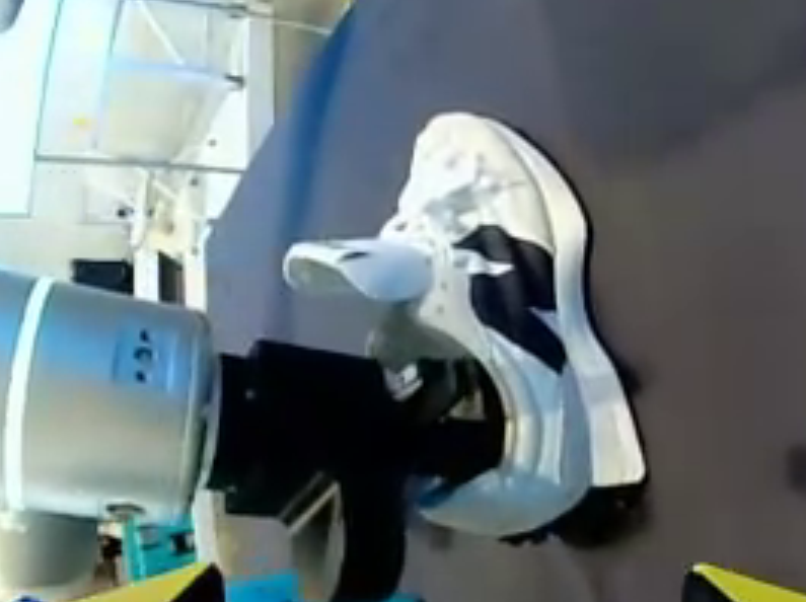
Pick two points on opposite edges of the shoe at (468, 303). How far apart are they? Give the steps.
Physical size ≈ 20.8 cm
Edges: (403, 190), (583, 500)
Size in the image = √((583 − 403)² + (500 − 190)²) = 358 px
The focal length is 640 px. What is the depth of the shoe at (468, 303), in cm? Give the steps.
Depth = focal length × physical size / size in the image = 640 × 20.8 / 358 = 37.2 cm
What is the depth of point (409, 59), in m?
0.568
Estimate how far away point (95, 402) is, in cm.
20.7
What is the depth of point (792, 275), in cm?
27.9
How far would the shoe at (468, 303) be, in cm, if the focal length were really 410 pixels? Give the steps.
Depth = focal length × physical size / size in the image = 410 × 20.8 / 358 = 23.8 cm
